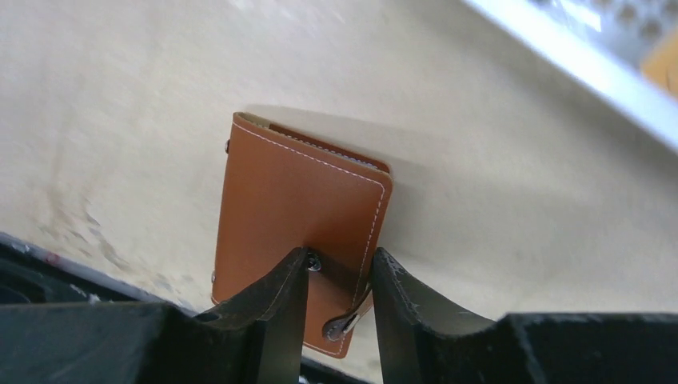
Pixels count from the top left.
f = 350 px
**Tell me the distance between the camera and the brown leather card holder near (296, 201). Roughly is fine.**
149mm

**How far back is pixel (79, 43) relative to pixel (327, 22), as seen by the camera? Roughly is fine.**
28mm

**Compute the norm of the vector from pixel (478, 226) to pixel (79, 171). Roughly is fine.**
215mm

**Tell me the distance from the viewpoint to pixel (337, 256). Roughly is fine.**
151mm

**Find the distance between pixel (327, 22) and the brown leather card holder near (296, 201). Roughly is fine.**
73mm

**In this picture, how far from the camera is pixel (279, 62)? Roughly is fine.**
147mm

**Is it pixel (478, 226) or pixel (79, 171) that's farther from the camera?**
pixel (79, 171)

